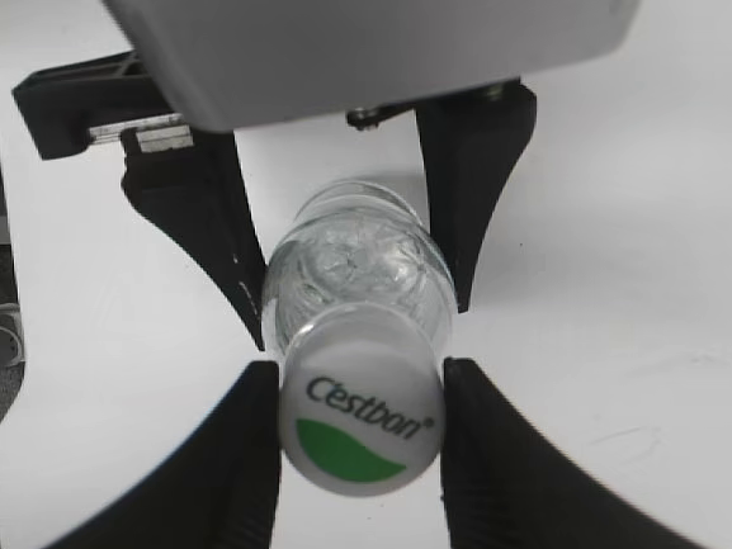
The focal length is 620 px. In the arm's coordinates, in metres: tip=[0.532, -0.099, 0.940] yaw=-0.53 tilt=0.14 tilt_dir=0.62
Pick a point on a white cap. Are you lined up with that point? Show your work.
White cap: pixel (359, 420)
Spot straight below the gripper: (362, 411)
Gap right in the image ~ -0.002 m
Gap up in the image ~ 0.005 m
Image right, in the arm's axes = (cos(yaw), sin(yaw)) = (cos(-0.53), sin(-0.53)) = (0.863, -0.506)
Image up, in the arm's axes = (-sin(yaw), cos(yaw)) = (0.506, 0.863)
Move = gap right * image right + gap up * image up = -0.002 * (0.863, -0.506) + 0.005 * (0.506, 0.863) = (0.001, 0.005) m
Goal = tip + move = (0.532, -0.099) + (0.001, 0.005) = (0.533, -0.094) m
Length of the move = sqrt(0.001**2 + 0.005**2) = 0.005 m
Lined up (within 0.02 m)? 0.005 < 0.02, so yes
